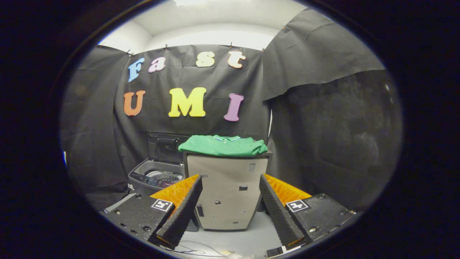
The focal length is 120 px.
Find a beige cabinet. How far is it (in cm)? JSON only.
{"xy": [227, 194], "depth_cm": 51.3}
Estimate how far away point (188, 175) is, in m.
0.463
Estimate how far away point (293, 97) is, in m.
0.726
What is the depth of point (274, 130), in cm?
104.5
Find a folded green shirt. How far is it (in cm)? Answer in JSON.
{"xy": [223, 145], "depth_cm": 53.3}
